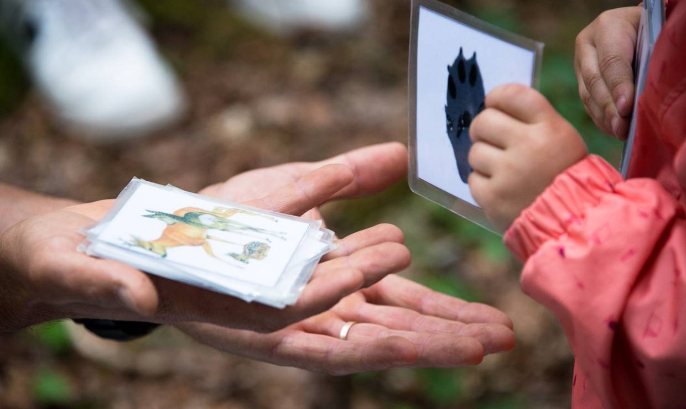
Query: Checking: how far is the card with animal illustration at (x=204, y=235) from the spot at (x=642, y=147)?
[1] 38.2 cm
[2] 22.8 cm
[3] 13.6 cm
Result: [2]
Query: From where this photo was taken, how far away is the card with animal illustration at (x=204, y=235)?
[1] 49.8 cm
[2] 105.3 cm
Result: [1]
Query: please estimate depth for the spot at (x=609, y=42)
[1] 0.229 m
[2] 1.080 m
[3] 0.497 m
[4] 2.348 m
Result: [3]
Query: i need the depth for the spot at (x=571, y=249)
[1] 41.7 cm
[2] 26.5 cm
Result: [1]
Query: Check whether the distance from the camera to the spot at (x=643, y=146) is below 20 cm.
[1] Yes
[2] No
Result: [2]
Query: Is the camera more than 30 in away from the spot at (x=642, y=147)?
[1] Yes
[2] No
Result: [2]
